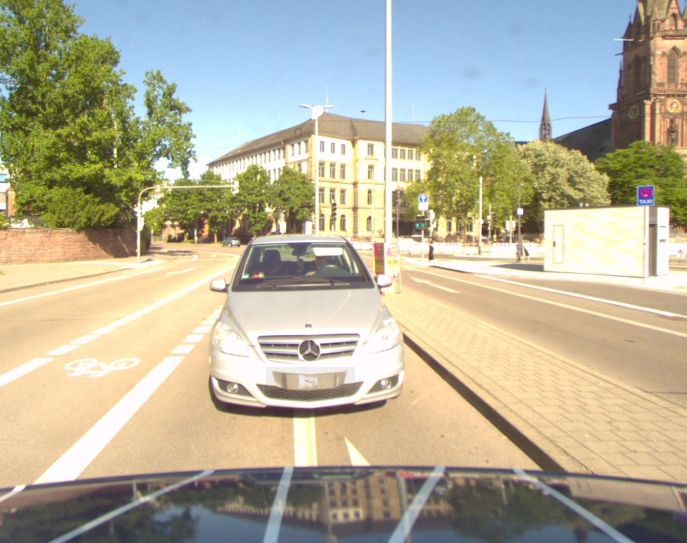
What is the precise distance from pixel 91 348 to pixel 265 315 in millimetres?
4393

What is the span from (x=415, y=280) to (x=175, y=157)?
2499cm

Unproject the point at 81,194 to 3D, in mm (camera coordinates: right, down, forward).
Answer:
(-18921, -5506, 29747)

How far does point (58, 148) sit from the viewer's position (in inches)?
1131

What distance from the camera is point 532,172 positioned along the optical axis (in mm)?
73489

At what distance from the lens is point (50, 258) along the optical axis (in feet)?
88.4

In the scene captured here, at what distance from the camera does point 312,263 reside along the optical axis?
17.2 feet

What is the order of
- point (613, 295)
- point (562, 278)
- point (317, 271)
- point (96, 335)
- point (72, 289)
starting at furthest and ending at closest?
point (562, 278)
point (72, 289)
point (613, 295)
point (96, 335)
point (317, 271)

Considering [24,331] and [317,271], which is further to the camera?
[24,331]

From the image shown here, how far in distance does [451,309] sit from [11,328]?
9.37 metres

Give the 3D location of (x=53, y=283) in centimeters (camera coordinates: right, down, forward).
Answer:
(-1139, 50, 1627)

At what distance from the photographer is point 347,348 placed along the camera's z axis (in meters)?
3.69

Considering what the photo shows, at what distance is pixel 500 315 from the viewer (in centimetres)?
1004

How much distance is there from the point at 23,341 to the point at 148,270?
18.1 meters

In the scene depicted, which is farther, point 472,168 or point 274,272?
point 472,168

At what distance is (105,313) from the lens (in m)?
10.2

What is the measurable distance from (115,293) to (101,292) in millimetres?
668

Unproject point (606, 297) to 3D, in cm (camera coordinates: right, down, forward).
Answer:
(730, 67, 1380)

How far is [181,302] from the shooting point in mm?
11949

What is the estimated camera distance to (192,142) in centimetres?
3256

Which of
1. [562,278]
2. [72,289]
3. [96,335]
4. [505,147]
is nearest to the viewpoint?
[96,335]

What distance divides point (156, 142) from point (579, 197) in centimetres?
5749
